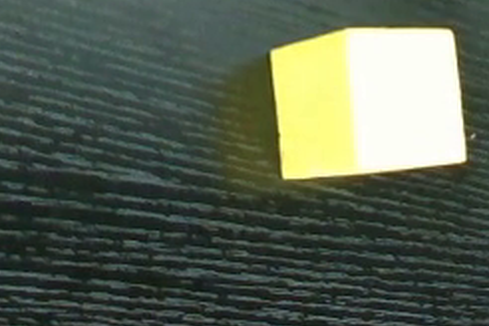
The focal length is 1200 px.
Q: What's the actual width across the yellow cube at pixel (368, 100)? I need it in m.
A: ~0.051 m.
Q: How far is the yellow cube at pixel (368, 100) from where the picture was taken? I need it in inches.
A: ~12.3 in.
